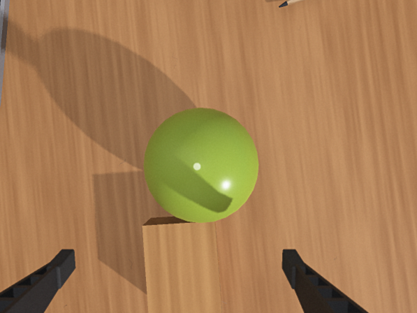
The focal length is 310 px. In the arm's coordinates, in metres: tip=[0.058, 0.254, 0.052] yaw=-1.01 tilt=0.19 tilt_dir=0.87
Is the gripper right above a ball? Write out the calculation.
Ball: at (200, 164)
Where the gripper would land: (188, 232)
Offset right in the picture ≈ 0.010 m
Offset up in the picture ≈ 0.042 m
Picture right, in the arm's axes = (cos(yaw), sin(yaw)) = (cos(-1.01), sin(-1.01)) = (0.532, -0.847)
Picture up, in the arm's axes = (-sin(yaw), cos(yaw)) = (0.847, 0.532)
Move = offset right * picture right + offset up * picture up = 0.010 * (0.532, -0.847) + 0.042 * (0.847, 0.532) = (0.041, 0.014) m
Target = tip + move = (0.058, 0.254) + (0.041, 0.014) = (0.099, 0.268) m
Distance to move = sqrt(0.041^2 + 0.014^2) = 0.043 m
Lined up (within 0.02 m)? 0.043 >= 0.02, so no
